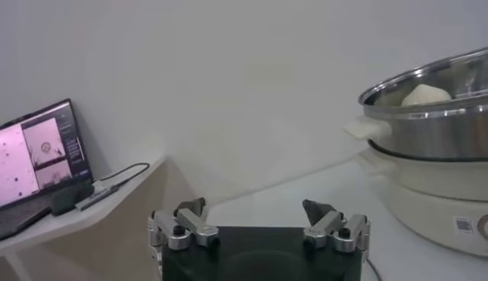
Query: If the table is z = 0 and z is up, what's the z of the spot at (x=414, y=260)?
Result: 0.000 m
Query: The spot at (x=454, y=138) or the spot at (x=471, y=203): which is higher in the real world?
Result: the spot at (x=454, y=138)
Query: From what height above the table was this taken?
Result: 0.332 m
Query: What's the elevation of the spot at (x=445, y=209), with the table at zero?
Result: 0.076 m
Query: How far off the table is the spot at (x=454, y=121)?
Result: 0.203 m
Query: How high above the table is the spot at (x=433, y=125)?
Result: 0.200 m
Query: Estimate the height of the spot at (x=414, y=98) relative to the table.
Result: 0.185 m
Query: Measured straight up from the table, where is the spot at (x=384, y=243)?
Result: 0.000 m
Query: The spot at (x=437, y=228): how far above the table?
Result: 0.039 m
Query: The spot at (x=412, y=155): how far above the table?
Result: 0.155 m
